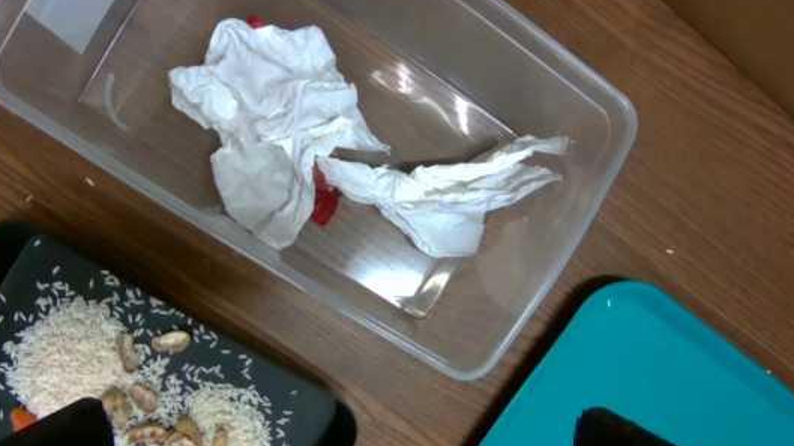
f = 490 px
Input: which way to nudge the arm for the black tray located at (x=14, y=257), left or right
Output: left
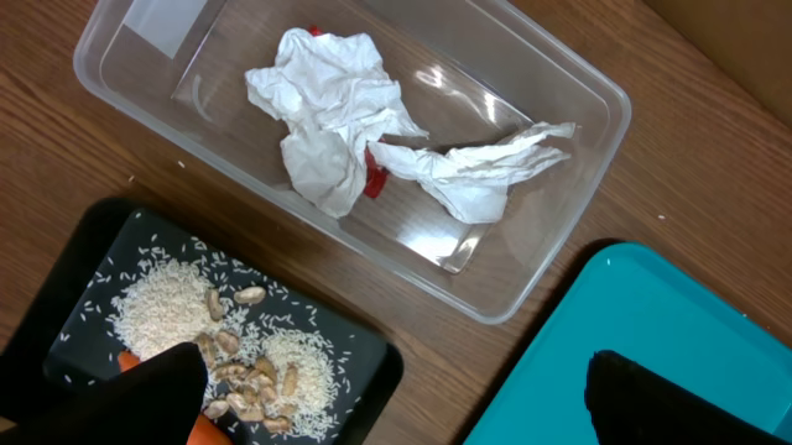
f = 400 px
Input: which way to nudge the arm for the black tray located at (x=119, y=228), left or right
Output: left
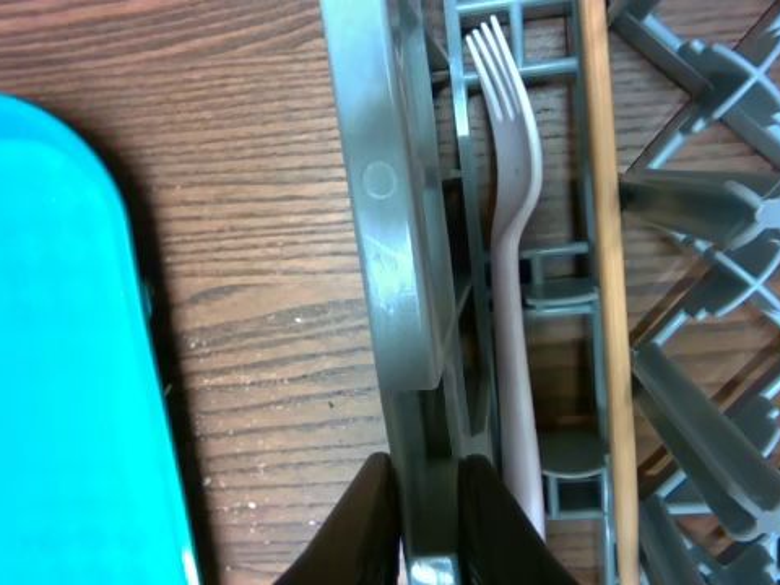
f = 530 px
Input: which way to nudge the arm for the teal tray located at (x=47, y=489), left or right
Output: left
